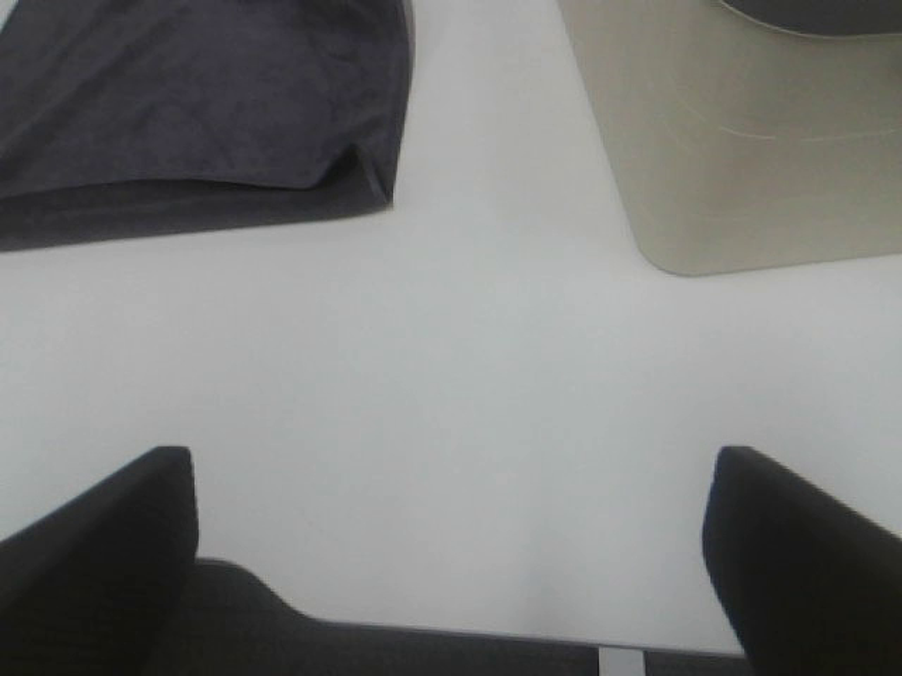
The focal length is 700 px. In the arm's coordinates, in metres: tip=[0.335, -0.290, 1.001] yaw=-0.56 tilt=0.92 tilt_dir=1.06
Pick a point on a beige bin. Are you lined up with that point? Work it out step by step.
Beige bin: at (753, 134)
Where the gripper would land, going straight down: (470, 662)
Gap right in the image ≈ 0.134 m
Gap up in the image ≈ 0.202 m
Image right, in the arm's axes = (cos(yaw), sin(yaw)) = (cos(-0.56), sin(-0.56)) = (0.847, -0.531)
Image up, in the arm's axes = (-sin(yaw), cos(yaw)) = (0.531, 0.847)
Move = gap right · image right + gap up · image up = 0.134 · (0.847, -0.531) + 0.202 · (0.531, 0.847) = (0.221, 0.100) m
Target = tip + move = (0.335, -0.290) + (0.221, 0.100) = (0.556, -0.190) m
Distance to move = √(0.221² + 0.100²) = 0.243 m
Lined up (within 0.02 m)? 0.243 ≥ 0.02, so no
